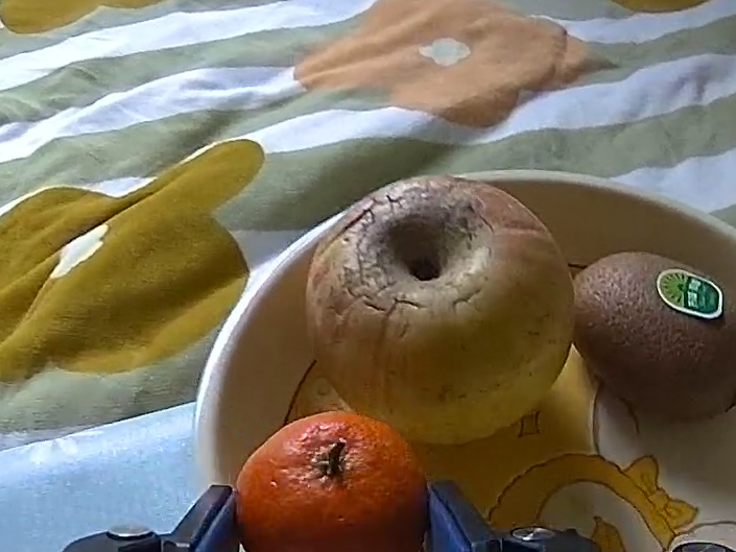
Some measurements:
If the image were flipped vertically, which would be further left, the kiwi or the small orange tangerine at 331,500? the small orange tangerine
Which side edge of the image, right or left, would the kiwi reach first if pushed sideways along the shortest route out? right
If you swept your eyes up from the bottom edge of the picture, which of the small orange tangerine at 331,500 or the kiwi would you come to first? the small orange tangerine
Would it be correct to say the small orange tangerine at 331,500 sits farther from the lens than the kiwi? no
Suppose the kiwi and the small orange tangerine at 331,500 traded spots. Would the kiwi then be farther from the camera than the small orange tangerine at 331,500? no
